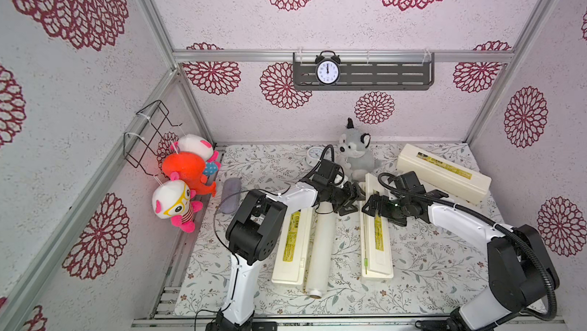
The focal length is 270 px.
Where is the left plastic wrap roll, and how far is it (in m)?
(321, 254), 0.873 m
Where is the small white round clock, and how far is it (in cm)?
(314, 153), 115.7 cm
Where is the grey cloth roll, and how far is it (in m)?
(231, 190), 1.040 m
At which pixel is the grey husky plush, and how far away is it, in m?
(354, 145), 0.973 m
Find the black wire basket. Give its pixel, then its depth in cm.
(143, 146), 77.4 cm
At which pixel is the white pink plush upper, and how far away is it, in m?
(197, 144), 0.961 m
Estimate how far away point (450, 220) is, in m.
0.590
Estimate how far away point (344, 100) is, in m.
1.120
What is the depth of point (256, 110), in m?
1.143
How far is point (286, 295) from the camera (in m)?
0.830
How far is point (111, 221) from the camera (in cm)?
70.7
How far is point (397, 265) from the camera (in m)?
0.891
